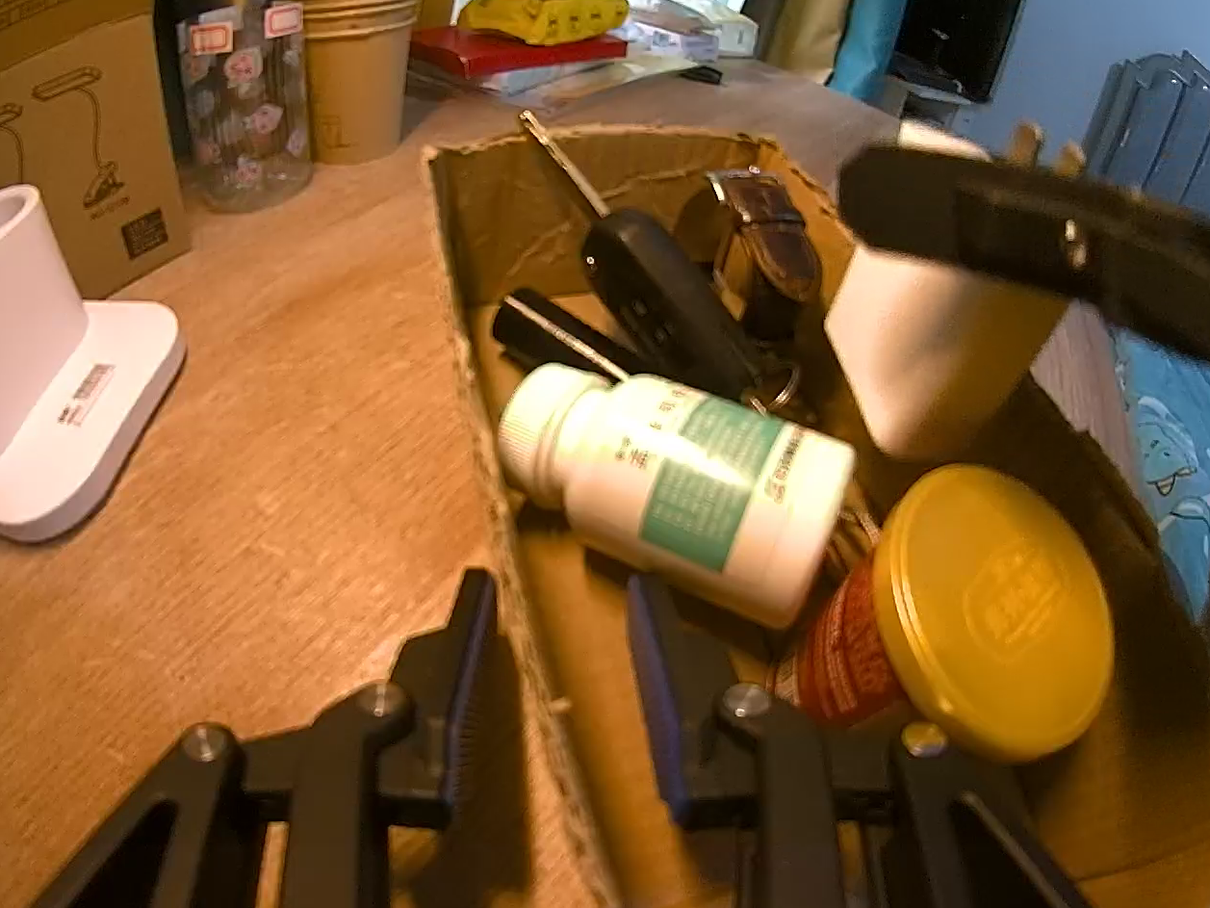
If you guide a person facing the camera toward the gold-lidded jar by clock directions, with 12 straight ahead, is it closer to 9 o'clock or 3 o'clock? 9 o'clock
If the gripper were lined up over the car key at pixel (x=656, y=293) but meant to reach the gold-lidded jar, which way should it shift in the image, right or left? Right
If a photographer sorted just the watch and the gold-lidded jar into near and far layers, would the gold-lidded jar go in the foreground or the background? The foreground
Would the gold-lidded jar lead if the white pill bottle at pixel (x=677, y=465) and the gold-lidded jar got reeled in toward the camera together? Yes
